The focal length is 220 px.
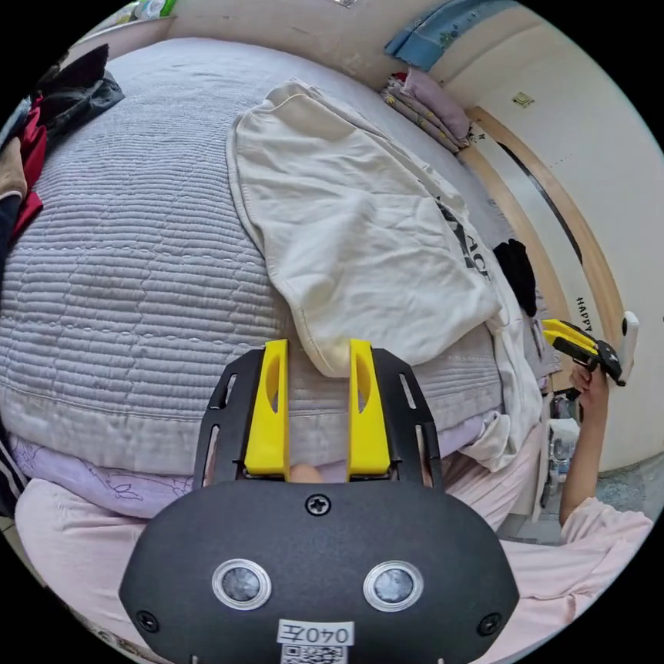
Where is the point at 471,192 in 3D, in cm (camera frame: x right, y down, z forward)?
(70.2, -69.0, 82.5)

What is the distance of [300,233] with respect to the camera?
188 mm

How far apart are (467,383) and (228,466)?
330 millimetres

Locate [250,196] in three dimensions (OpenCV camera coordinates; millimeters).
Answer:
(-77, -132, 178)

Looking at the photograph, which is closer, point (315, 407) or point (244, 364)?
point (244, 364)

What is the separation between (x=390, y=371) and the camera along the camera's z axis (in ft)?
0.320

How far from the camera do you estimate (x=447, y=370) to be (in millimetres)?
264

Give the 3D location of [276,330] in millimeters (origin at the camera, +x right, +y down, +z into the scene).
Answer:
(-42, -1, 163)

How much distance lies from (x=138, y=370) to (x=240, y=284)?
0.097 meters

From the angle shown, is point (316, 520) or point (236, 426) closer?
point (316, 520)

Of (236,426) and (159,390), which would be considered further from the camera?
(159,390)

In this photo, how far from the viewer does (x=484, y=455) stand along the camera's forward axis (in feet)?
0.982

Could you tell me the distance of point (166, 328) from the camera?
12.2 centimetres

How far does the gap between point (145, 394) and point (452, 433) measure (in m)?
0.335

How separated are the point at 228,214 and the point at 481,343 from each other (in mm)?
419

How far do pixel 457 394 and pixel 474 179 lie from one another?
1526 mm

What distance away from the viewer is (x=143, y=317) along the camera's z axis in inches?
4.53

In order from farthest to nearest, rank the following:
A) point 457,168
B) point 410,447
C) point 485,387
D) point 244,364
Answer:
point 457,168 → point 485,387 → point 244,364 → point 410,447

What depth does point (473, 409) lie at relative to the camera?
0.284 meters

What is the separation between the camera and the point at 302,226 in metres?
0.194

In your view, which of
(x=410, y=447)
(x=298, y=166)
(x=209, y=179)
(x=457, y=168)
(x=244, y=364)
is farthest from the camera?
(x=457, y=168)

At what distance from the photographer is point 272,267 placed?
0.164 meters

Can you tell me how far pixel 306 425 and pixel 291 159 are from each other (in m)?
0.297
